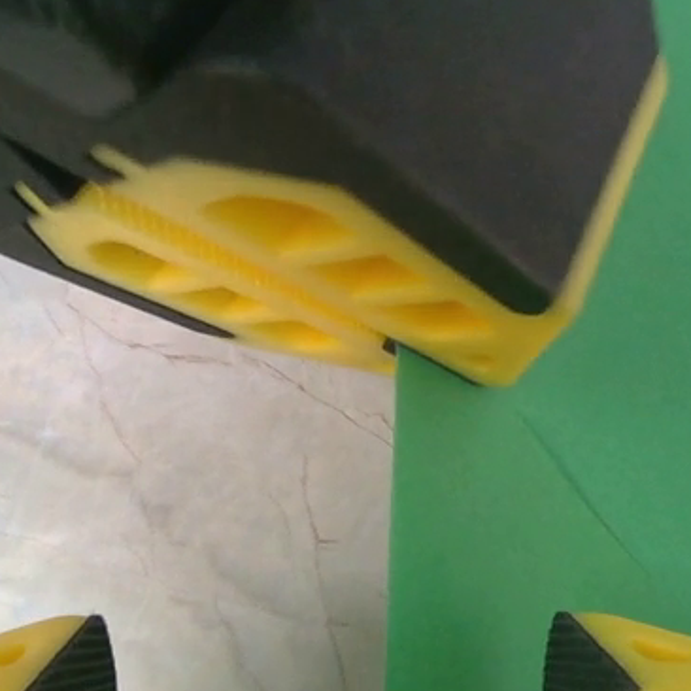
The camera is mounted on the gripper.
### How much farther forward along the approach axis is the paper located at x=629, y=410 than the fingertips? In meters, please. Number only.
0.057

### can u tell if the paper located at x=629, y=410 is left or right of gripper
right

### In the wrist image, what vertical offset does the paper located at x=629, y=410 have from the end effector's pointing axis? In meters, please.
up by 0.004

